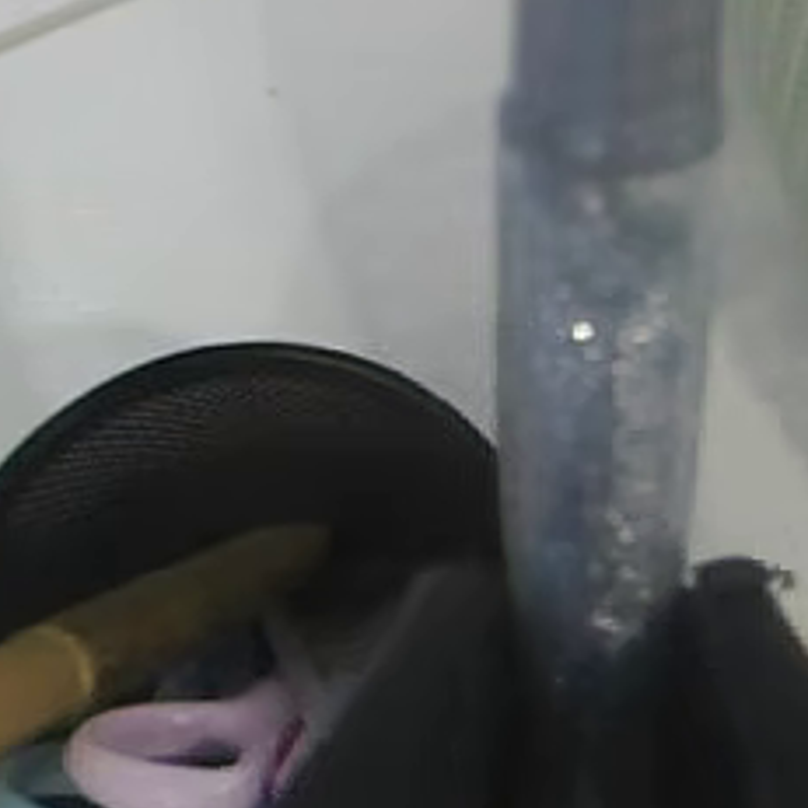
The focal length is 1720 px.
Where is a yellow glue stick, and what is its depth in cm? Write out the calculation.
Position in the image: (85, 662)
Edge pixels: (81, 606), (122, 687)
Apparent span = √((122 − 81)² + (687 − 606)²) = 91 px
Physical span ≈ 1.2 cm
Depth = focal length × physical span ÷ apparent span = 1720 × 1.2 ÷ 91 = 22.7 cm
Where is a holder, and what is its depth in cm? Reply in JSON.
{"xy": [36, 540], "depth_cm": 23.8}
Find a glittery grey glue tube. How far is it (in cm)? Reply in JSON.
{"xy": [610, 152], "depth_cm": 9.5}
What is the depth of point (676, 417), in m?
0.10
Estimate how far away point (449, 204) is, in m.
0.37
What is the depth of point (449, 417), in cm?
24.0
